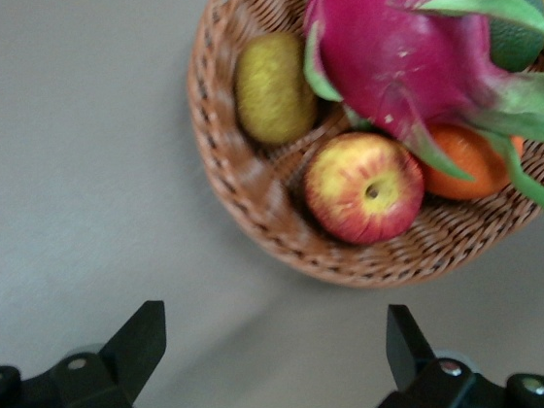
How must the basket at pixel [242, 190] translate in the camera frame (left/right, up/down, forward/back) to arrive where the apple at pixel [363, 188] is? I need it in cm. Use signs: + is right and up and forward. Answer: (+7.1, +0.1, +0.4)
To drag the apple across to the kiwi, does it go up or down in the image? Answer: up
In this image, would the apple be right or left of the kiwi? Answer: right
